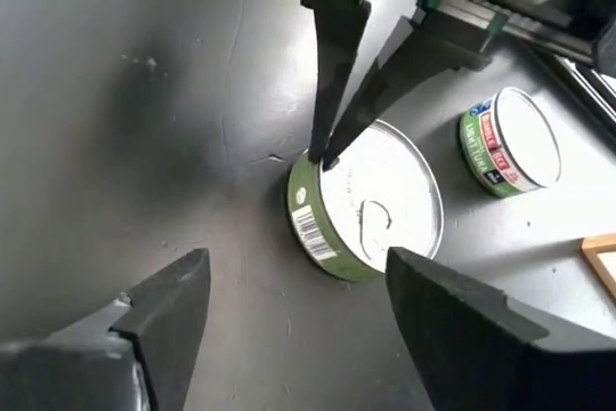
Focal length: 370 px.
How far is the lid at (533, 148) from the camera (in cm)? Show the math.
Real span ≈ 8.4 cm
Opposite edges: (503, 89), (551, 184)
Span in the image = √((551 - 503)² + (184 - 89)²) = 106 px
Distance from the camera = focal length × real span / span in the image = 370 × 8.4 / 106 = 29.3 cm
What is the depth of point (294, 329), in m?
0.18
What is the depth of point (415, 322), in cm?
8.8
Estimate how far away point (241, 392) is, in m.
0.16
